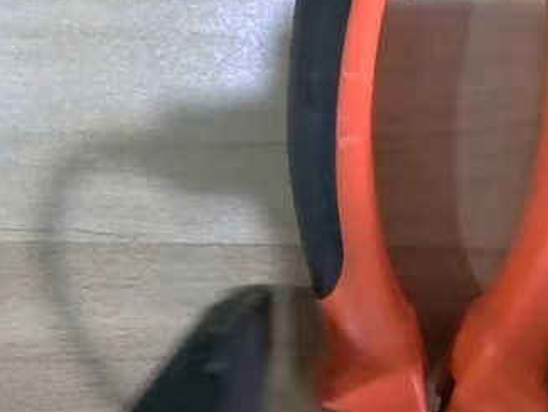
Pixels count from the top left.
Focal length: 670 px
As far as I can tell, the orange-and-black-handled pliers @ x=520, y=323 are 11 cm from the camera.
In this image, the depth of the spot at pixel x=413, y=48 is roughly 12 cm.
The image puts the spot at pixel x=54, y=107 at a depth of 13 cm.
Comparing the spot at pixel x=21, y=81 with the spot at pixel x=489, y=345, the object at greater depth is the spot at pixel x=21, y=81.
